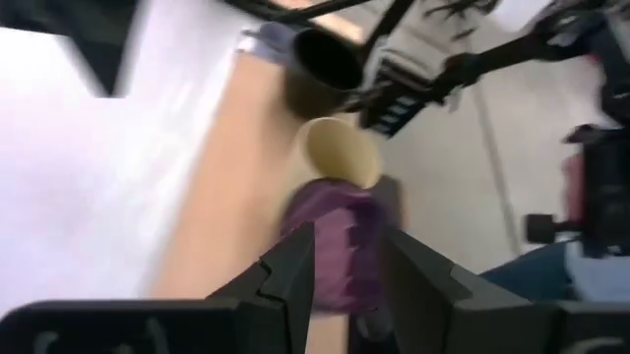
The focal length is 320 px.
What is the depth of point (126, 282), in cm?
40.2
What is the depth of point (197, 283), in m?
0.297
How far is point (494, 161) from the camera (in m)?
2.208
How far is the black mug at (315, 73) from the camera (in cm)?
44.3
